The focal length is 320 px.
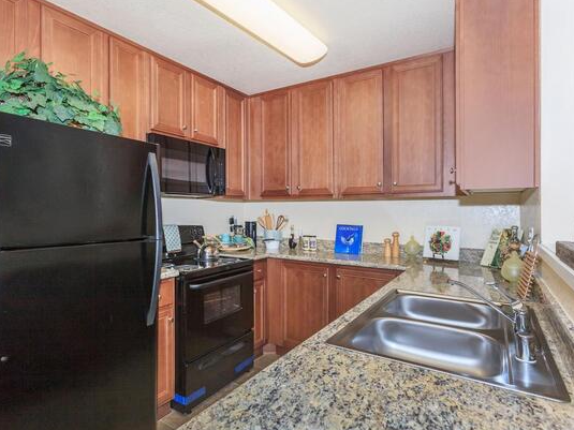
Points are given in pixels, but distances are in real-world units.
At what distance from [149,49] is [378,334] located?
2.29m

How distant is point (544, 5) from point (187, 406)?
2753 mm

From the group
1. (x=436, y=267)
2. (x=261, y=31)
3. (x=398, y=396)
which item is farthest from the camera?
(x=436, y=267)

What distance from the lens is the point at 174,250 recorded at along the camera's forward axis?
8.36ft

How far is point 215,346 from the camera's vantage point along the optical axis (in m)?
2.22

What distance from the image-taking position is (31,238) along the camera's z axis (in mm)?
1087

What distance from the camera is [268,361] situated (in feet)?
8.91

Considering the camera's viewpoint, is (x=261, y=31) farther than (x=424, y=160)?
No

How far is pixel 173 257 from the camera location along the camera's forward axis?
2464 millimetres

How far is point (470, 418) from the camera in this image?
629mm

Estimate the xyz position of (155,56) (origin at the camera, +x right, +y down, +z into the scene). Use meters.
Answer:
(-0.94, -1.13, 2.27)

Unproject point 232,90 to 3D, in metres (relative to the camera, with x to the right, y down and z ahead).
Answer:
(-0.51, -1.15, 2.99)

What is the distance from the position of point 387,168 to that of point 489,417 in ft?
6.99

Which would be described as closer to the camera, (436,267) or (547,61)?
(547,61)

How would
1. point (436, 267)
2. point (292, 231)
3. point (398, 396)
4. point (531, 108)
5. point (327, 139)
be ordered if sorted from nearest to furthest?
point (398, 396), point (531, 108), point (436, 267), point (327, 139), point (292, 231)

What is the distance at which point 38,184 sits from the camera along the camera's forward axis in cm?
110

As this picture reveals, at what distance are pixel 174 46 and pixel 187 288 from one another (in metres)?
1.63

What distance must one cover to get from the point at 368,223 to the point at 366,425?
2.48 m

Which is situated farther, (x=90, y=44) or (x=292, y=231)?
(x=292, y=231)

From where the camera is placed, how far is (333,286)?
2.56 meters

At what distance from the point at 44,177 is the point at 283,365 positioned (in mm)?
1036

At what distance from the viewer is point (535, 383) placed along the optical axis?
0.80 meters

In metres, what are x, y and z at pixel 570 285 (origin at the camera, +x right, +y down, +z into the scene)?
(0.83, 0.21, 0.98)
